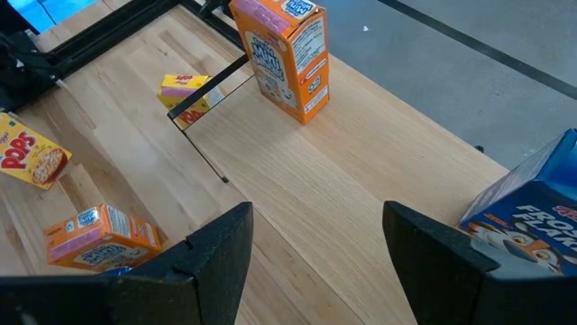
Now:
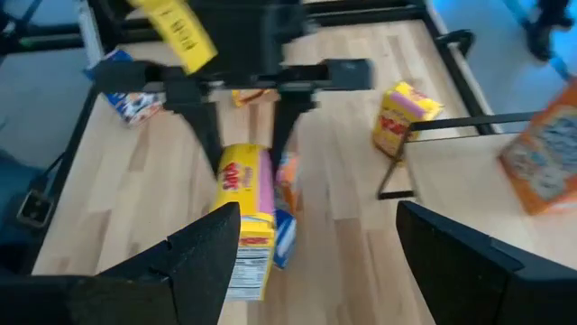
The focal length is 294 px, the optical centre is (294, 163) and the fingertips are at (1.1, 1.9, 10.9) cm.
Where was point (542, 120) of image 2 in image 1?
[249, 51]
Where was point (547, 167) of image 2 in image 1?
[278, 83]
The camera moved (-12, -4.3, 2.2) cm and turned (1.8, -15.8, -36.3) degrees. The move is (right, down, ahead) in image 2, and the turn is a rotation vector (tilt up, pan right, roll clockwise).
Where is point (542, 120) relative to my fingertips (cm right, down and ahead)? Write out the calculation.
In image 1: (249, 51)
Lens distortion: small
Without the rotation = (249, 51) rotated by (-1.8, 15.8, 36.3) degrees = (399, 78)
Parallax in x = 399 - 542 = -143 px
Pixels from centre = 399 - 294 = 105 px
Depth = (focal length · move right - pixels from centre · move ahead) / parallax = (294 · (-12) - 105 · 2.2) / (-143) = (-3528 - 231) / (-143) = -3759 / (-143) = 26.3 cm
Right of the camera ≈ 22.5 cm
Down from the camera ≈ -3.9 cm
Offset = (right, down, depth) - fingertips = (22.5, -3.9, 26.3) - (1.1, 1.9, 10.9) = (21.4, -5.8, 15.4) cm
Between the fingers? no
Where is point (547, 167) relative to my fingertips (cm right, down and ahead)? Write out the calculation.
In image 1: (278, 83)
Lens distortion: small
Without the rotation = (278, 83) rotated by (-1.8, 15.8, 36.3) degrees = (405, 121)
Parallax in x = 405 - 547 = -142 px
Pixels from centre = 405 - 294 = 111 px
Depth = (focal length · move right - pixels from centre · move ahead) / parallax = (294 · (-12) - 111 · 2.2) / (-142) = (-3528 - 244.2) / (-142) = -3772.2 / (-142) = 26.6 cm
Right of the camera ≈ 23.3 cm
Down from the camera ≈ 0.4 cm
Offset = (right, down, depth) - fingertips = (23.3, 0.4, 26.6) - (1.1, 1.9, 10.9) = (22.2, -1.5, 15.7) cm
Between the fingers? no
